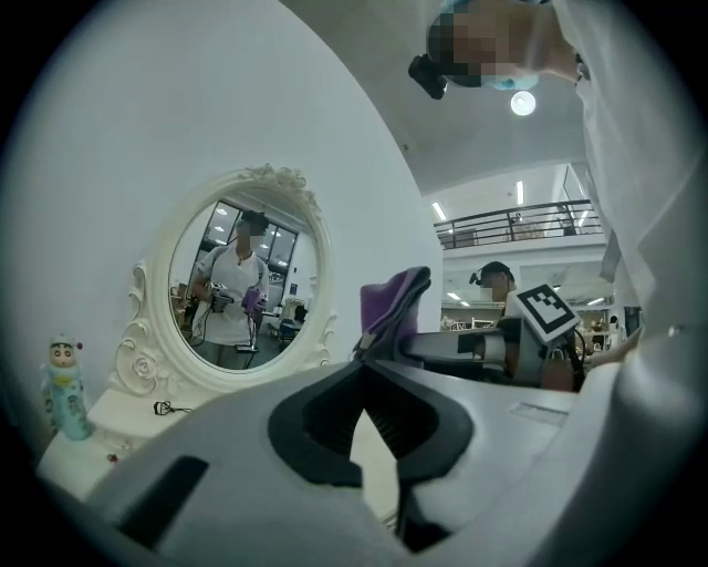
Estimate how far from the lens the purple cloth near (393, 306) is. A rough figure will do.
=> 172 mm.
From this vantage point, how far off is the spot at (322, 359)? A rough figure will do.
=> 572 mm.
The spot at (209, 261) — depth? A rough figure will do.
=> 381 mm.
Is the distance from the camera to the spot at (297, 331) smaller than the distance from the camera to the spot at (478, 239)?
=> Yes.
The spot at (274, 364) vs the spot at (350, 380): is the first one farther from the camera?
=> Yes.
